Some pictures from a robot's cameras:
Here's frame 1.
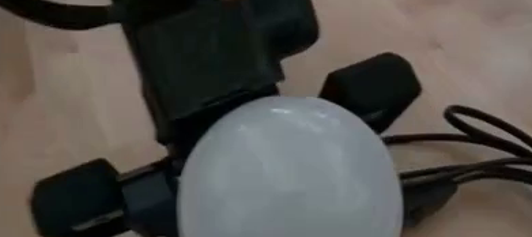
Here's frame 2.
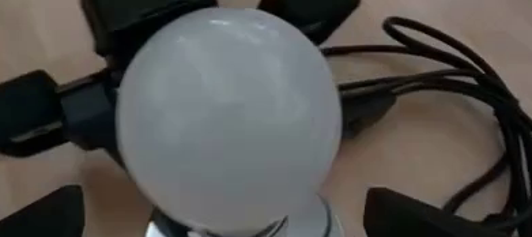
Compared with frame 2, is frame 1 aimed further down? no
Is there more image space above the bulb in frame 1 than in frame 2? yes
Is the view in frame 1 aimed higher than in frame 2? yes
